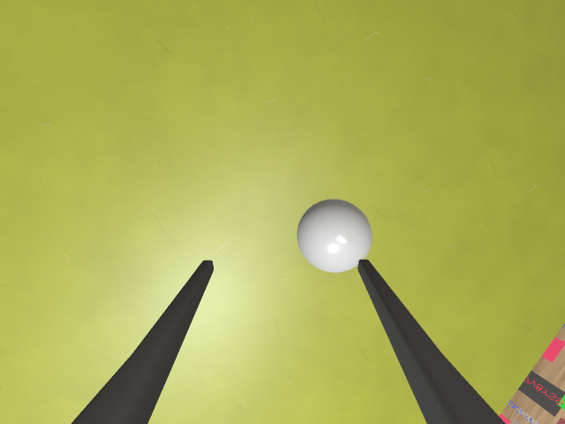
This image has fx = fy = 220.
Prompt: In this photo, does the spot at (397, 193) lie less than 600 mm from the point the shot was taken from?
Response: yes

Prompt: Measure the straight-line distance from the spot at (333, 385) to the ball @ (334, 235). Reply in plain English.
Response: The estimated distance from the ball @ (334, 235) to the spot at (333, 385) is 203 mm.

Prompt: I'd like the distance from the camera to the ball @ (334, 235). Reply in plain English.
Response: Relative to the camera, the ball @ (334, 235) sits at a depth of 170 mm.

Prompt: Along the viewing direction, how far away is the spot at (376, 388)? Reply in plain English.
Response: In this image, the depth of the spot at (376, 388) is roughly 262 mm.

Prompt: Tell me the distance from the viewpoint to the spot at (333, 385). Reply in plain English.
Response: The spot at (333, 385) appears at a camera distance of 255 mm.

